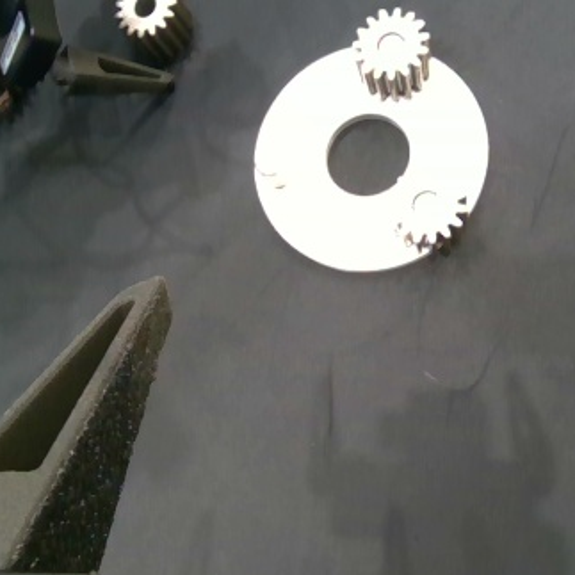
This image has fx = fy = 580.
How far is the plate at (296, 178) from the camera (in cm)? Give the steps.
True size ≈ 13.5 cm
Opposite edges: (257, 149), (485, 176)
Size in the image = sqrt((485 - 257)^2 + (176 - 149)^2) = 230 px
Depth = focal length * true size / size in the image = 580 * 13.5 / 230 = 34.0 cm
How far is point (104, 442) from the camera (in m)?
0.090
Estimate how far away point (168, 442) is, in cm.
35.0
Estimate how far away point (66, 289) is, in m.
0.374
